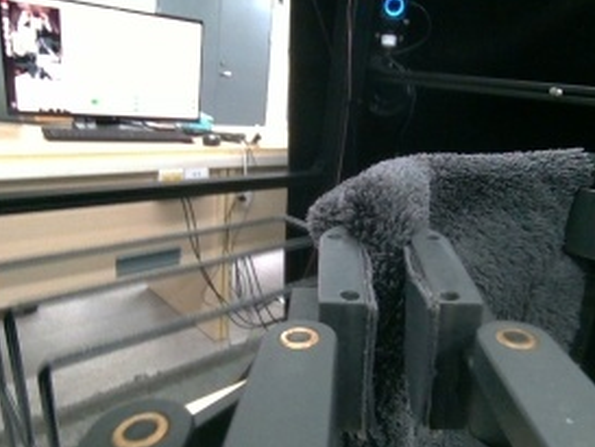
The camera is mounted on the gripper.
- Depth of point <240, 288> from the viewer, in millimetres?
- About 1818 mm from the camera.
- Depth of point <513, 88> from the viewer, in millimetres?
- About 1143 mm from the camera.
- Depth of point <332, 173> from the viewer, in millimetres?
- About 1506 mm from the camera.
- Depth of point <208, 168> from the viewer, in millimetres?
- About 1579 mm from the camera.
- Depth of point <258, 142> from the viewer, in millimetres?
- About 1782 mm from the camera.
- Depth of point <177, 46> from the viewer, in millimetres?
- About 1720 mm from the camera.
